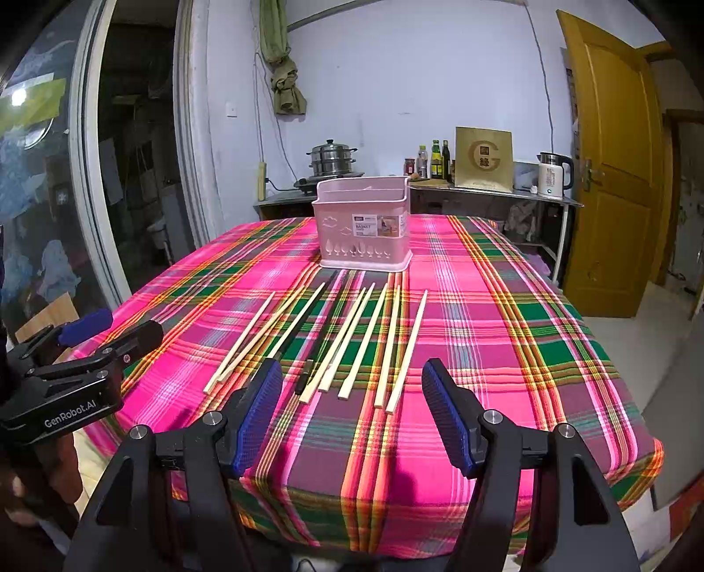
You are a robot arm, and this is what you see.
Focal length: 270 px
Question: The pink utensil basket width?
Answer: 14.2 centimetres

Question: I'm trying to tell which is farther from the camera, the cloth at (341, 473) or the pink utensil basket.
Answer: the pink utensil basket

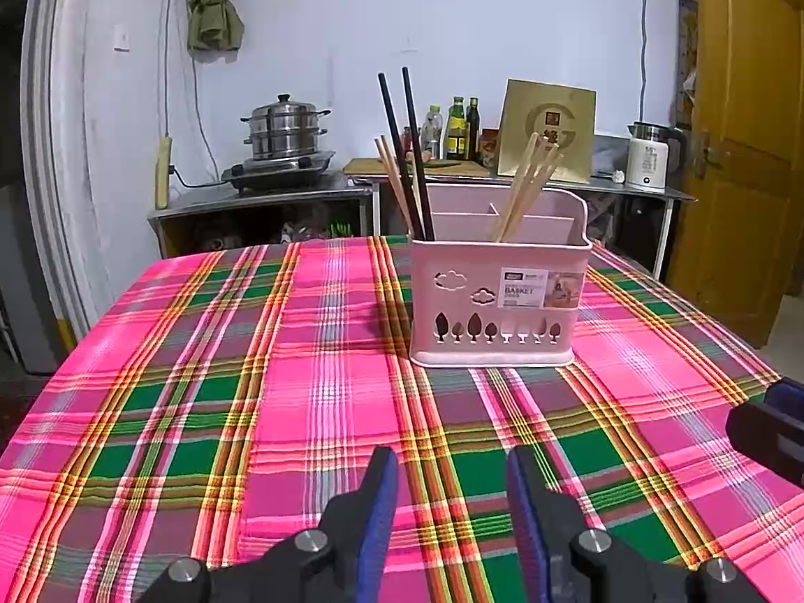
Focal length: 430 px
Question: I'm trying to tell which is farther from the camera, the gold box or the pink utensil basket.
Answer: the gold box

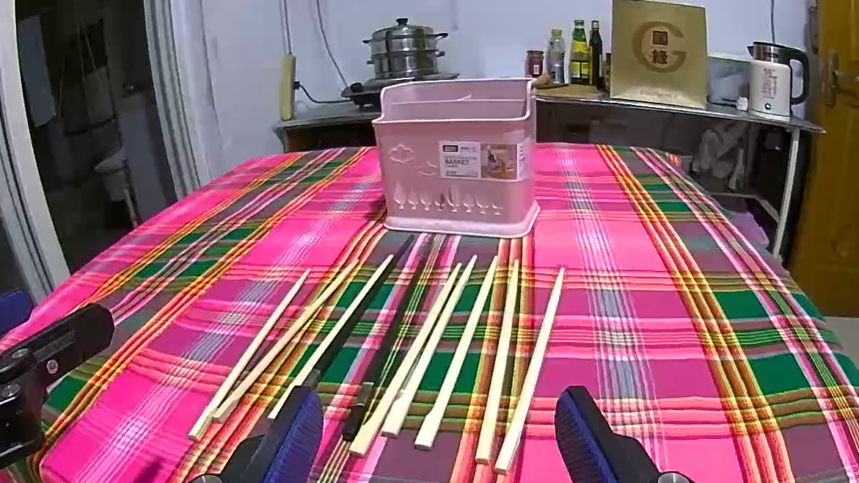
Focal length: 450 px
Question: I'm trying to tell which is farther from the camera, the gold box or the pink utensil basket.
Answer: the gold box

